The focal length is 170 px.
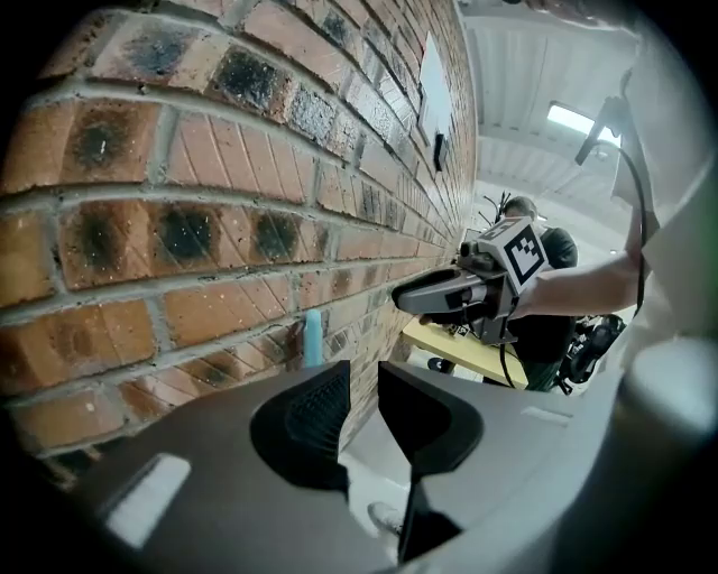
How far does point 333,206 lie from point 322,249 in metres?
0.05

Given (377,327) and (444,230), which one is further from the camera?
(444,230)

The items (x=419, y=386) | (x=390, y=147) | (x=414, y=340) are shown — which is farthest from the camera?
(x=414, y=340)

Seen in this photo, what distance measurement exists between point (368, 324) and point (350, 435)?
865mm

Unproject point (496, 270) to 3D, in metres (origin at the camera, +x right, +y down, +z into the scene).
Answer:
(0.151, -0.013, 0.159)

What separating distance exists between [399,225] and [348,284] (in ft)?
0.59

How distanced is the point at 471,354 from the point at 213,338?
85.9cm

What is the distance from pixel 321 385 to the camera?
7.4cm

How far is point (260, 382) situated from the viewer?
0.214ft

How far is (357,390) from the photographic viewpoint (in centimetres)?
51.9

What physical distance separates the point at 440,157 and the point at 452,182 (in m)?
0.41

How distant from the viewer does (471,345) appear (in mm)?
707

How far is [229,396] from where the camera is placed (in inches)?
1.98

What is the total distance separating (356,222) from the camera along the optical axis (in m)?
0.22

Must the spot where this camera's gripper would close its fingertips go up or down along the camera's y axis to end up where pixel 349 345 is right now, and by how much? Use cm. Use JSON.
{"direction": "down", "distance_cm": 8.0}

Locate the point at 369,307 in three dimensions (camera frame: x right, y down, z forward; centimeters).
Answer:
(1.9, 5.4, 36.1)

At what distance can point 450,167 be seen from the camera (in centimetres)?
59.2

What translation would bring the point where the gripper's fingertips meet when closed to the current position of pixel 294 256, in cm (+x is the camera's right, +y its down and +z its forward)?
(-7.4, -8.0, 5.1)

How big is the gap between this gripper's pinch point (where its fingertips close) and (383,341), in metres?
0.48

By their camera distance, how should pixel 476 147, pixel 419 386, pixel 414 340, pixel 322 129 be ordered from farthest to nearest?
pixel 476 147 > pixel 414 340 > pixel 322 129 > pixel 419 386

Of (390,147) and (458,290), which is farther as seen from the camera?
(390,147)

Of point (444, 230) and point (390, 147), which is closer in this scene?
point (390, 147)

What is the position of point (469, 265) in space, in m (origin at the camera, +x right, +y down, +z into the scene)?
(0.145, -0.023, 0.203)

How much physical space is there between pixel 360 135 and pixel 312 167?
0.287ft

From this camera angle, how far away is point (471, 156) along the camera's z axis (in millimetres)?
1248

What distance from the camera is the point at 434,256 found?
0.85m

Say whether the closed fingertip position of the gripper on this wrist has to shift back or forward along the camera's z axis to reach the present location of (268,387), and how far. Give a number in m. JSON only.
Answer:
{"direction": "back", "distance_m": 0.047}
